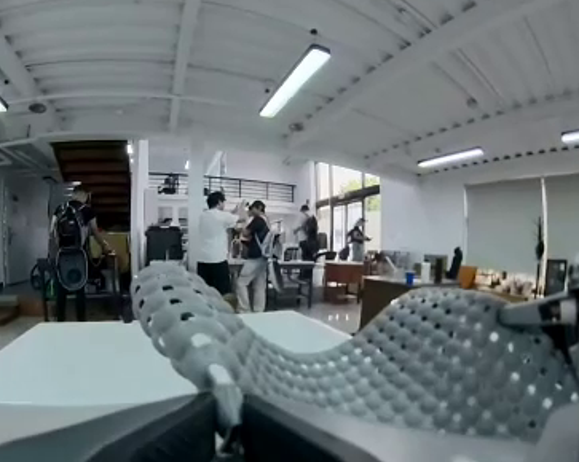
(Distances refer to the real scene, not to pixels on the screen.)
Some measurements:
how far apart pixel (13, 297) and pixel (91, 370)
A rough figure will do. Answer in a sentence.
The vector from pixel (13, 297) to pixel (91, 370) has a length of 344 cm.
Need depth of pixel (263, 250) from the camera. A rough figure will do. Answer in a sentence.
Relative to the camera, pixel (263, 250) sits at a depth of 302 cm.
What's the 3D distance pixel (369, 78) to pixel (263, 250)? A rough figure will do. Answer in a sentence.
The direct distance between pixel (369, 78) and pixel (263, 250) works out to 227 cm.
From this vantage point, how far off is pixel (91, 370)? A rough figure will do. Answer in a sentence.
Looking through the camera, pixel (91, 370) is about 47 cm away.
